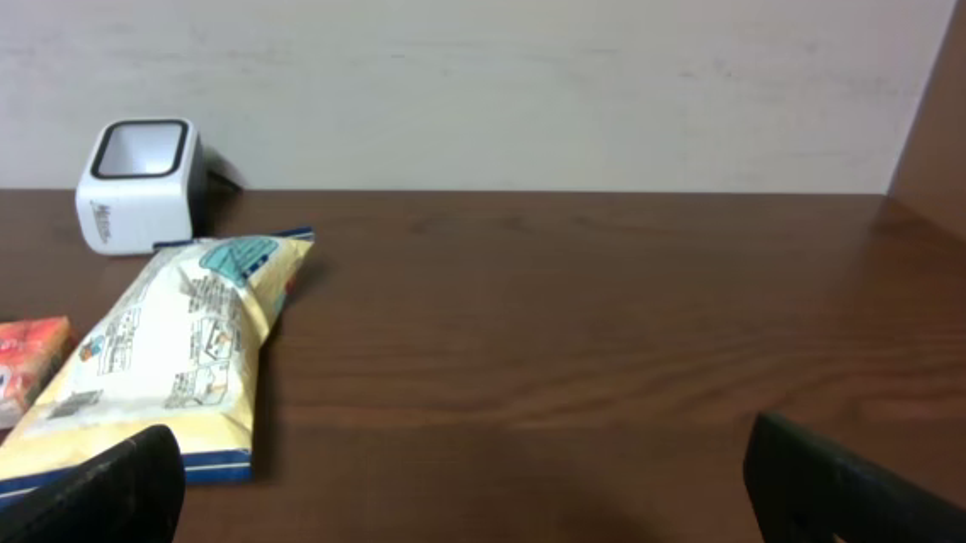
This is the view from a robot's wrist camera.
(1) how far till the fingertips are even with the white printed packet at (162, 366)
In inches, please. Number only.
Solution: 7.1
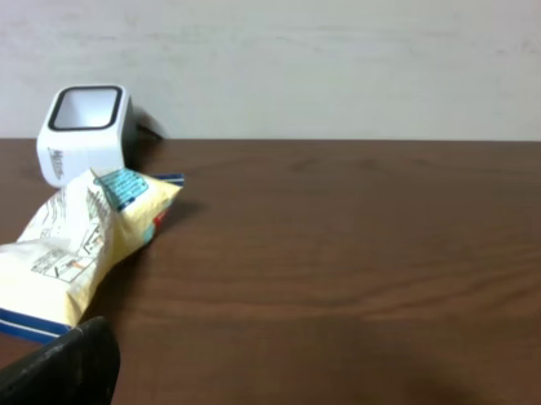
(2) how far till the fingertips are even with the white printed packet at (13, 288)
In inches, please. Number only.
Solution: 5.6
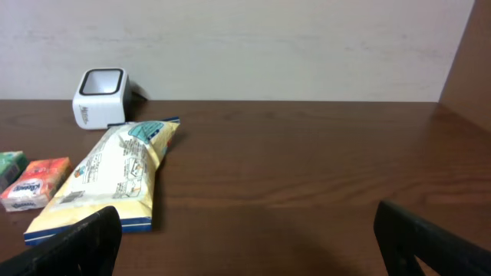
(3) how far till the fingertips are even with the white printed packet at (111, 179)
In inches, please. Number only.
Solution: 7.1
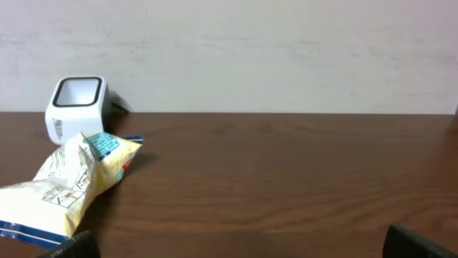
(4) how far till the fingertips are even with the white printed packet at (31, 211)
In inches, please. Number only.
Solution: 5.7
